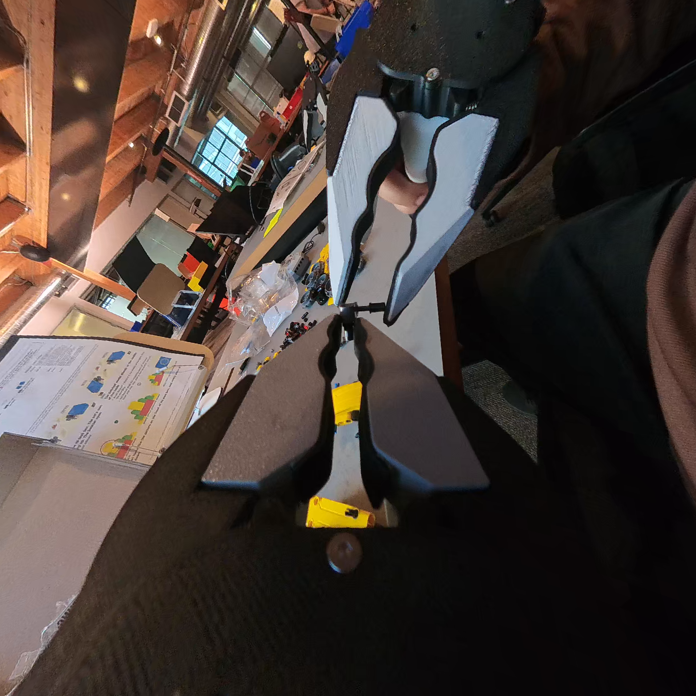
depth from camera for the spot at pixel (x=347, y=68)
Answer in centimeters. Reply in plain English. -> Approximately 14.5 cm.
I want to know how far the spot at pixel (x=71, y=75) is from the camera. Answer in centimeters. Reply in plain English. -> Depth: 340.6 cm.
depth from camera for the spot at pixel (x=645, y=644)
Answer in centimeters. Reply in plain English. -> I'd estimate 16.5 cm.
